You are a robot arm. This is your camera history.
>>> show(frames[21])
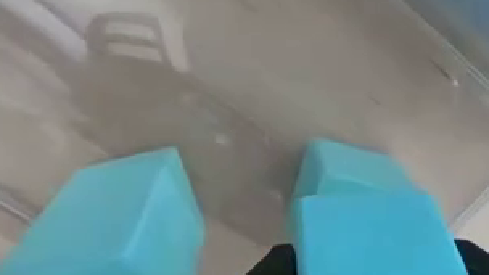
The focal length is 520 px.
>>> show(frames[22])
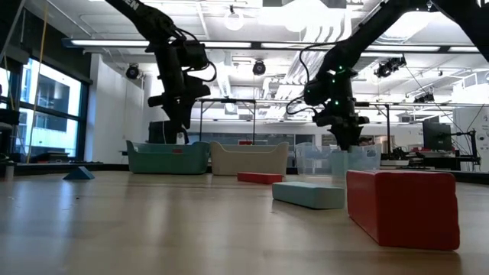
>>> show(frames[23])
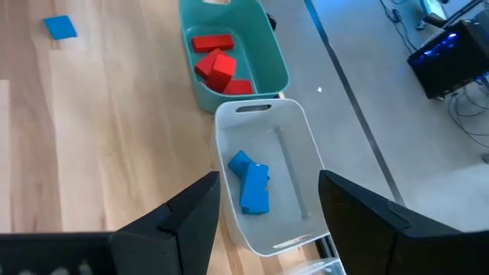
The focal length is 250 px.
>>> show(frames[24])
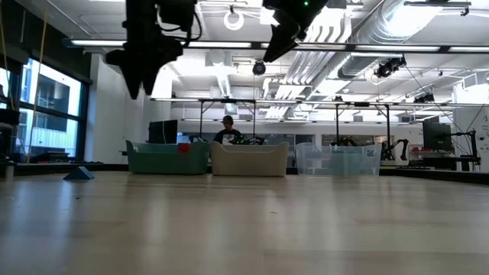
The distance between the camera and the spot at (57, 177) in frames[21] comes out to 6.7 inches.
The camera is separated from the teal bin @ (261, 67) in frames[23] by 17.5 inches.
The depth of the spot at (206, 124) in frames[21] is 6.4 inches.
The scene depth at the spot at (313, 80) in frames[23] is 71.2 inches.
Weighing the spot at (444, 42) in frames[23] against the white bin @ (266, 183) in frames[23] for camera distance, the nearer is the white bin @ (266, 183) in frames[23].
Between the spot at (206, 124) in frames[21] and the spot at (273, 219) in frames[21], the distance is 1.5 inches.
